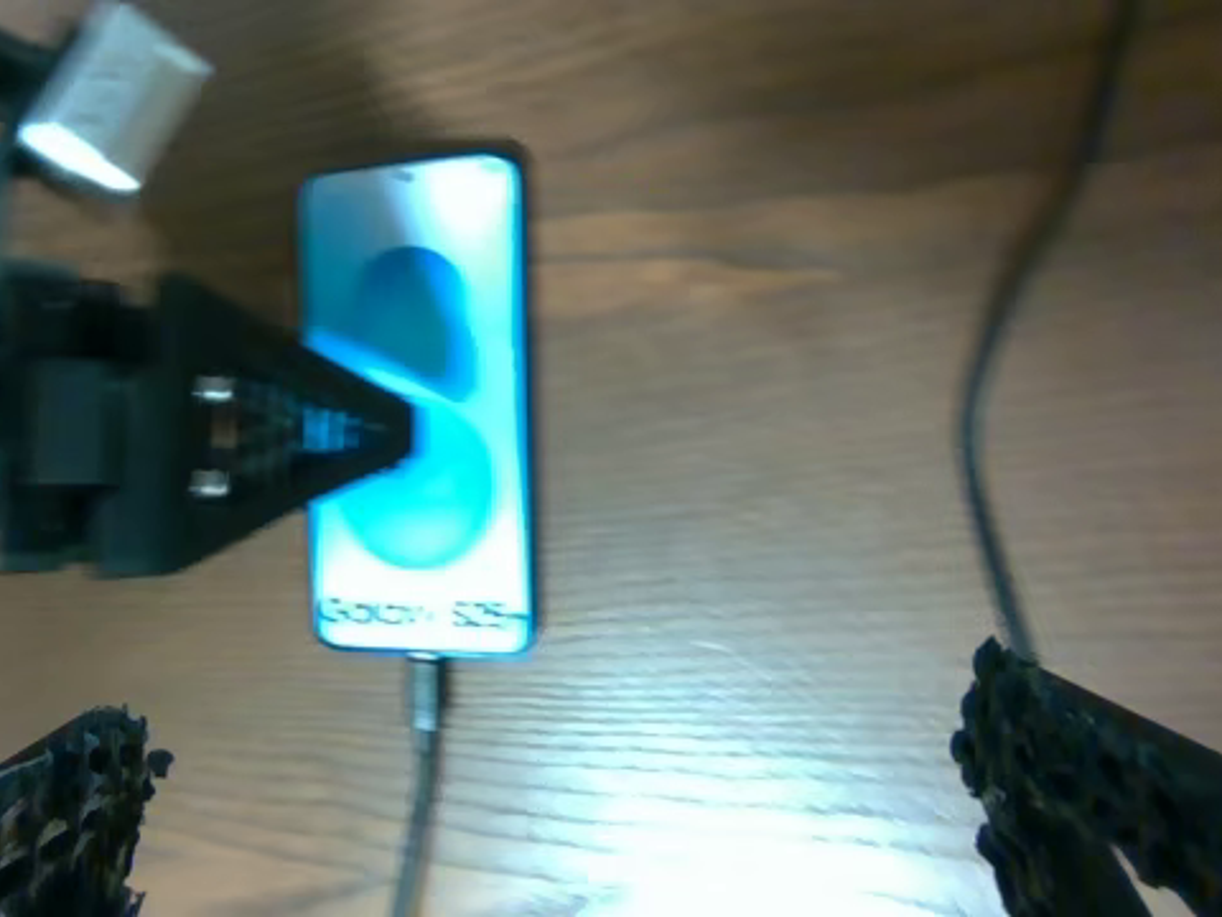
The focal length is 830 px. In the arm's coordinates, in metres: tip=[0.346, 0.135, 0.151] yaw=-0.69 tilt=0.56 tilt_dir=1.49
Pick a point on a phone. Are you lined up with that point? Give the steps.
Phone: pixel (416, 317)
Spot straight below the gripper: (706, 586)
Gap right in the picture ≈ -0.089 m
Gap up in the picture ≈ 0.083 m
Picture right, in the arm's axes = (cos(yaw), sin(yaw)) = (cos(-0.69), sin(-0.69)) = (0.771, -0.637)
Picture up, in the arm's axes = (-sin(yaw), cos(yaw)) = (0.637, 0.771)
Move = gap right * picture right + gap up * picture up = -0.089 * (0.771, -0.637) + 0.083 * (0.637, 0.771) = (-0.016, 0.121) m
Target = tip + move = (0.346, 0.135) + (-0.016, 0.121) = (0.330, 0.256) m
Length of the move = sqrt((-0.016)^2 + 0.121^2) = 0.122 m
Lined up (within 0.02 m)? 0.122 >= 0.02, so no
